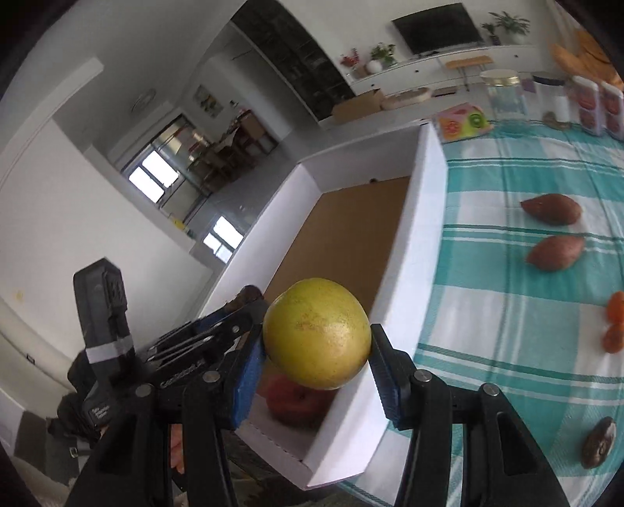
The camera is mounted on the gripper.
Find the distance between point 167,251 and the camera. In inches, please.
68
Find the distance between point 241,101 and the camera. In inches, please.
133
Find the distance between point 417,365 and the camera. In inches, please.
9
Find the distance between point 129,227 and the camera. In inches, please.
57
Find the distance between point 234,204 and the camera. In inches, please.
124
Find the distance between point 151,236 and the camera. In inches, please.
63
